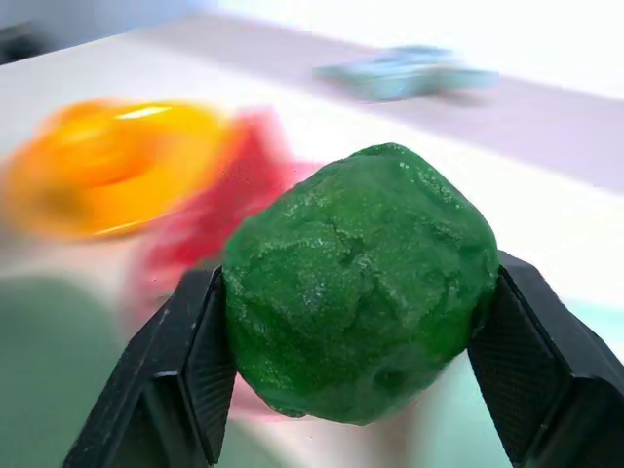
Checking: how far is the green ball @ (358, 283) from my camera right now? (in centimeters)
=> The distance between the lens and the green ball @ (358, 283) is 6.5 centimeters.
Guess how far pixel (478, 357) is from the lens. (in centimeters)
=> Pixel (478, 357) is at a depth of 8.4 centimeters.
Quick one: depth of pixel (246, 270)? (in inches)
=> The distance from the camera to pixel (246, 270) is 2.8 inches.
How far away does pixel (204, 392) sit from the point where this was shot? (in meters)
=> From where the picture was taken, pixel (204, 392) is about 0.066 meters away.
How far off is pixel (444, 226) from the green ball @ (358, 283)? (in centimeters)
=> The actual distance between the green ball @ (358, 283) and pixel (444, 226) is close to 2.0 centimeters.
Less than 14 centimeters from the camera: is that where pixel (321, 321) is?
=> yes
